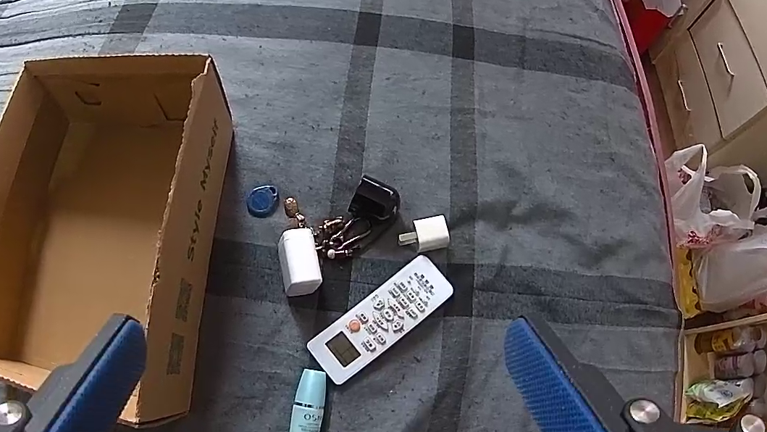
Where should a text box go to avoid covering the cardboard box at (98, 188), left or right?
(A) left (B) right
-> B
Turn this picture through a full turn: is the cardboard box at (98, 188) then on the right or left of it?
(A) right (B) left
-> B
